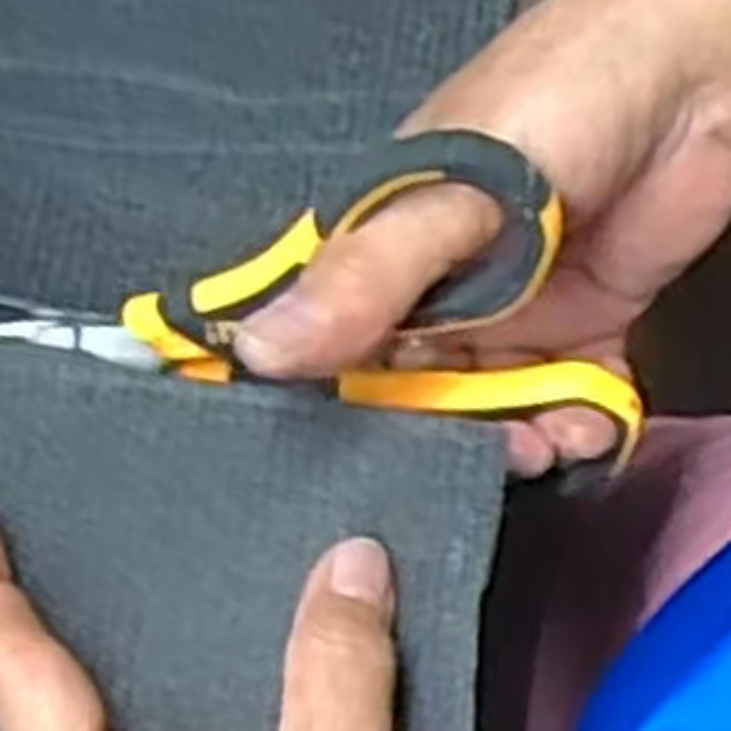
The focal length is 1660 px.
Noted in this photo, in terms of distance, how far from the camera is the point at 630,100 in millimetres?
334

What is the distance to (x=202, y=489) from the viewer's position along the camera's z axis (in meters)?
0.35

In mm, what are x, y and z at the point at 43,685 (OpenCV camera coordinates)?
(-61, 61, 312)

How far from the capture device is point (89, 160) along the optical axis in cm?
43.5

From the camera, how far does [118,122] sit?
44.0cm

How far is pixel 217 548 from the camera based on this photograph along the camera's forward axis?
34.2 centimetres

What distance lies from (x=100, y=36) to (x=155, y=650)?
18.9cm

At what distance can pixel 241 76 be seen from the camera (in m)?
0.45

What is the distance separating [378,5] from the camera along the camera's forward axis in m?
0.46

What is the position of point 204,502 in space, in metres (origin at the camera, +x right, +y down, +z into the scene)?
(-0.034, 0.029, 0.346)

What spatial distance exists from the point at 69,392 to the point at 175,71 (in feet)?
0.41

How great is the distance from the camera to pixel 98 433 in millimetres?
355

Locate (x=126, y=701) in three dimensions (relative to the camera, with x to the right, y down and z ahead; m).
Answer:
(-0.048, 0.068, 0.331)

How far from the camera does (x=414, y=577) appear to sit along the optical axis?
1.095ft

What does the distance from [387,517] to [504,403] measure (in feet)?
0.14

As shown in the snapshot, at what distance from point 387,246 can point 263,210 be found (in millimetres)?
110

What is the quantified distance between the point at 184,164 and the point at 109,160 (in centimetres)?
1.9

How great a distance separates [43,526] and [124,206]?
0.11 meters
